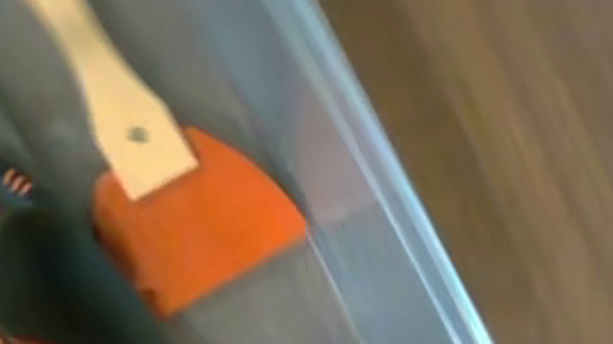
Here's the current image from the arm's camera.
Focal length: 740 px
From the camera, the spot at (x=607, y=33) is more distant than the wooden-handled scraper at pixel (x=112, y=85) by 9.7 centimeters.
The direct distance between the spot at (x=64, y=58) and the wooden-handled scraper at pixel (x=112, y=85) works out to 3.1 centimeters.
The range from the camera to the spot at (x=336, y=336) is 36.2 centimeters.
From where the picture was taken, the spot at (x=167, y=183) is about 33.4 centimeters away.
